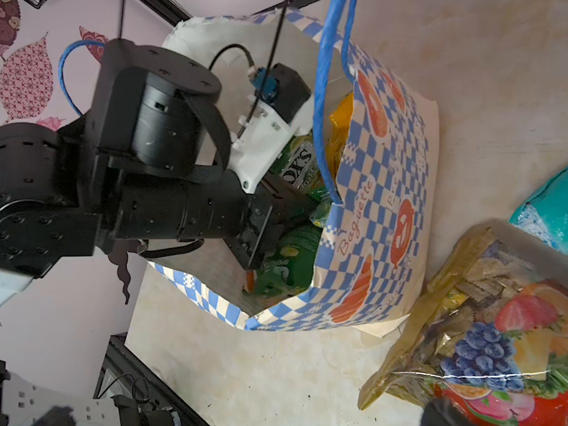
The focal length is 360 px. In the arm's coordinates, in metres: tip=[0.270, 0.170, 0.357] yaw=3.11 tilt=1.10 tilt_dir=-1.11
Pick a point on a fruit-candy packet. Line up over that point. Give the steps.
Fruit-candy packet: at (503, 345)
Spot straight below the gripper: (495, 409)
Error right in the picture ≈ 0.021 m
Error up in the picture ≈ 0.042 m
Picture right, in the arm's axes = (cos(yaw), sin(yaw)) = (cos(3.11), sin(3.11)) = (-1.000, 0.032)
Picture up, in the arm's axes = (-sin(yaw), cos(yaw)) = (-0.032, -1.000)
Move = error right * picture right + error up * picture up = 0.021 * (-1.000, 0.032) + 0.042 * (-0.032, -1.000) = (-0.022, -0.041) m
New position = tip + move = (0.270, 0.170) + (-0.022, -0.041) = (0.248, 0.129) m
Length of the move = sqrt((-0.022)^2 + (-0.041)^2) = 0.047 m
Lined up before moving (within 0.02 m)? 0.047 >= 0.02, so no
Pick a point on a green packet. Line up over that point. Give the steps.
Green packet: at (284, 274)
Spot straight below the gripper: (495, 409)
Error right in the picture ≈ -0.120 m
Error up in the picture ≈ 0.103 m
Picture right, in the arm's axes = (cos(yaw), sin(yaw)) = (cos(3.11), sin(3.11)) = (-1.000, 0.032)
Picture up, in the arm's axes = (-sin(yaw), cos(yaw)) = (-0.032, -1.000)
Move = error right * picture right + error up * picture up = -0.120 * (-1.000, 0.032) + 0.103 * (-0.032, -1.000) = (0.117, -0.107) m
New position = tip + move = (0.270, 0.170) + (0.117, -0.107) = (0.387, 0.063) m
Length of the move = sqrt(0.117^2 + (-0.107)^2) = 0.159 m
Lined up before moving (within 0.02 m)? 0.159 >= 0.02, so no
